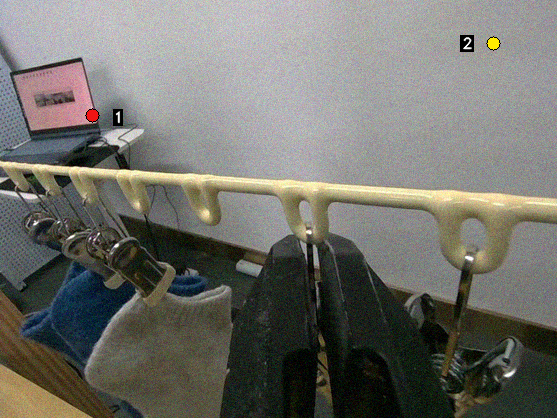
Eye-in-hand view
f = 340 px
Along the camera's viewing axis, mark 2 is 61.3 cm out.
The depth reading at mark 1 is 104.8 cm.
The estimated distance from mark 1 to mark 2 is 105.7 cm.
